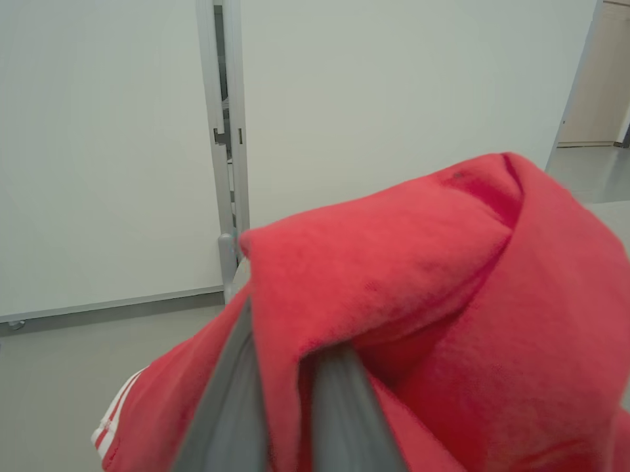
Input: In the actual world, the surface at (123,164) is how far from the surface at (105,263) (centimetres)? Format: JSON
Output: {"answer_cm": 26.0}
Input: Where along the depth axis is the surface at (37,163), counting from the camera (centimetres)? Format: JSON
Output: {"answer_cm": 60.8}
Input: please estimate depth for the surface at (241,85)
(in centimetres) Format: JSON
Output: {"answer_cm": 68.6}
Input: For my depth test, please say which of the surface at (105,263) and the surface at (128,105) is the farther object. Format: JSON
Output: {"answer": "surface at (105,263)"}
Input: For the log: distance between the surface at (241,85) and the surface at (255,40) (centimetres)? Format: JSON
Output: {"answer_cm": 9.4}
